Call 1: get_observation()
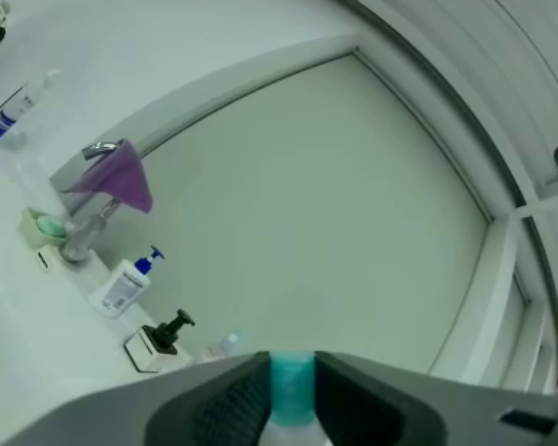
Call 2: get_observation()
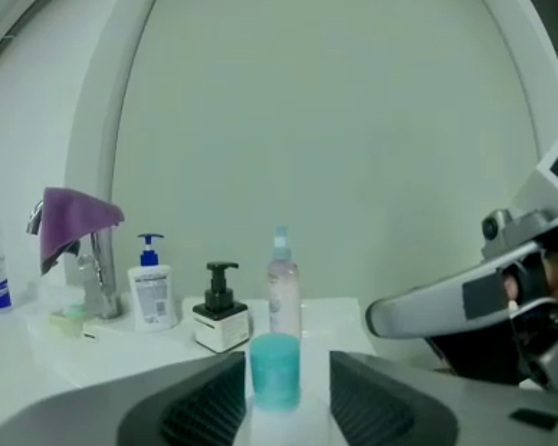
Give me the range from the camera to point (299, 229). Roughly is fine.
Estimated at 0.55 m.
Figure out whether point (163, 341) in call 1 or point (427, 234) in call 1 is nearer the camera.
The closer one is point (163, 341) in call 1.
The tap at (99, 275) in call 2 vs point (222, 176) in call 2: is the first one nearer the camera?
Yes
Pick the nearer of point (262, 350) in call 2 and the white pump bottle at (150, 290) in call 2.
It's point (262, 350) in call 2.
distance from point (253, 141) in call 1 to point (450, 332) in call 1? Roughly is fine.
1.37 m or so.
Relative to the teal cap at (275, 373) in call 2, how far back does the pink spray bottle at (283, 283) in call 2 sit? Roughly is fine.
0.20 m.
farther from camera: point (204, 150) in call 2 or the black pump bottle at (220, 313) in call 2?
That would be point (204, 150) in call 2.
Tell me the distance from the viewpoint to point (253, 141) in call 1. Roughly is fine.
About 0.85 m.
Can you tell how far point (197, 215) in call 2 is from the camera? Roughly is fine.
Its depth is about 0.59 m.
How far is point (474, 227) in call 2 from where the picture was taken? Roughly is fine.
Point (474, 227) in call 2 sits about 0.49 m away.
